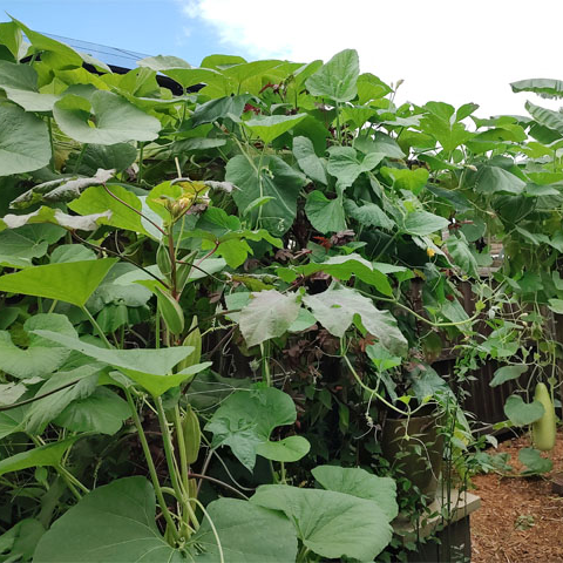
Looking through the camera, the green gourd fruit is about 3.0 meters away.
The Euclidean distance from the green gourd fruit near 544,421 to the large green leaf near 136,361 measures 2.2 meters.
From the viewpoint of this photo, the large green leaf near 136,361 is 1.2 meters away.
